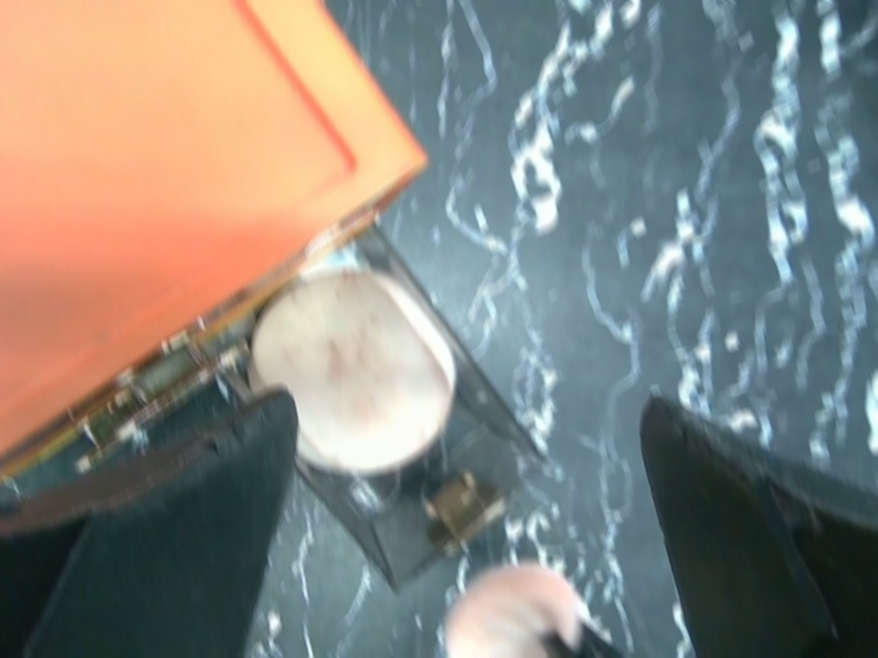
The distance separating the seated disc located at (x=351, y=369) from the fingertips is 11.1 centimetres.
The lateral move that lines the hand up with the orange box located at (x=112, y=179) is 7.4 centimetres to the left.
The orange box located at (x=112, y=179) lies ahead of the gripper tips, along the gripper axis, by 2.3 centimetres.
